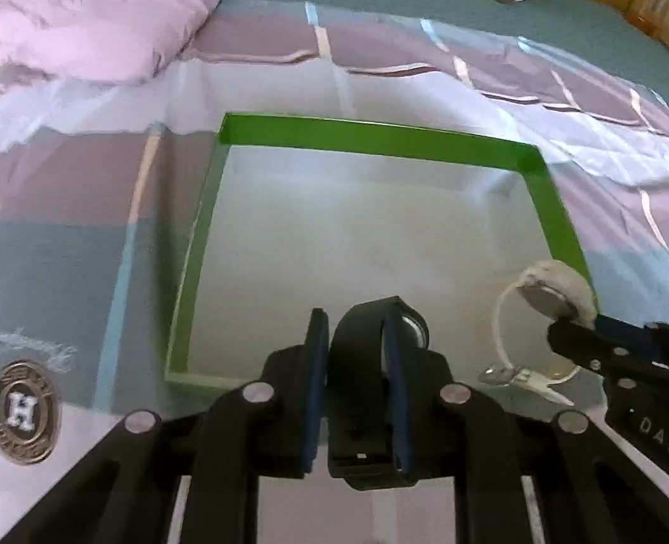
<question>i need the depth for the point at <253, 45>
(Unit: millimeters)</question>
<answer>Roughly 445 mm</answer>
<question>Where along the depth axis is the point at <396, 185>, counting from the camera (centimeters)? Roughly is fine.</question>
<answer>Roughly 34 cm</answer>
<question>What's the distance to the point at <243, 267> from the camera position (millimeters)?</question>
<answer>Roughly 290 mm</answer>
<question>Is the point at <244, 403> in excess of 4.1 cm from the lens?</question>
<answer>Yes</answer>
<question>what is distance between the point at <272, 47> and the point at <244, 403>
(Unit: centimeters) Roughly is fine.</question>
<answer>Roughly 49 cm</answer>
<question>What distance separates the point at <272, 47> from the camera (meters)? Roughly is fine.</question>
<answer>Roughly 0.44 m</answer>
